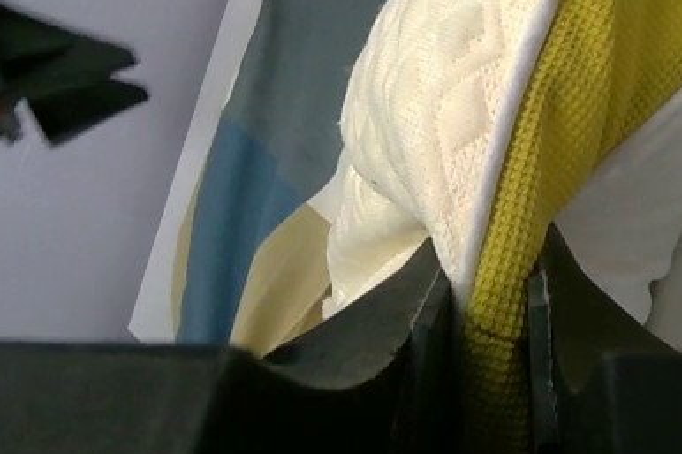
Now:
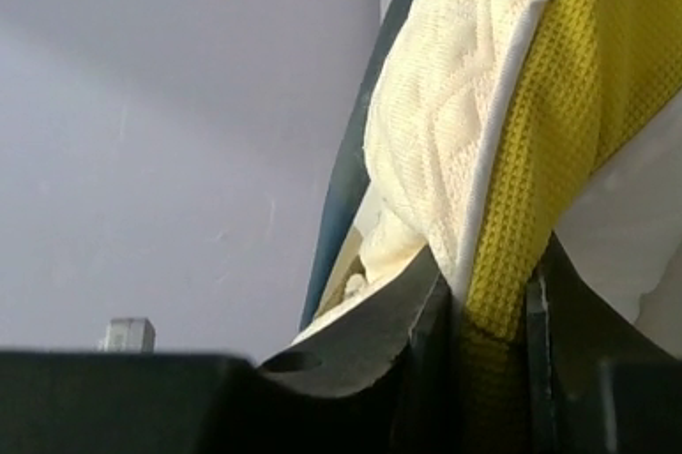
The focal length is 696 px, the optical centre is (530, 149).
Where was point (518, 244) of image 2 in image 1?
moved
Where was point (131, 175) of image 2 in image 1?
out of view
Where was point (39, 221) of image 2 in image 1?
out of view
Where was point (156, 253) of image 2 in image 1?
out of view
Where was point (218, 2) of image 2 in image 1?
out of view
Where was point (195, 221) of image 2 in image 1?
out of view
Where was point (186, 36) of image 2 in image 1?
out of view
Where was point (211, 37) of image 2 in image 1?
out of view
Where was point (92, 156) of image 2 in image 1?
out of view
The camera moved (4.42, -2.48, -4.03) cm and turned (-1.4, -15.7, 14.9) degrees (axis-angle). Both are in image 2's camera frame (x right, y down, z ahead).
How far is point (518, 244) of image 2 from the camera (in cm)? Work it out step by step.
Same point in image 1: it moved, so can't triangulate
Depth: about 10.4 cm
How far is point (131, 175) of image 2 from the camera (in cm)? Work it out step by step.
Same point in image 1: out of view, so can't triangulate
Depth: about 88.7 cm
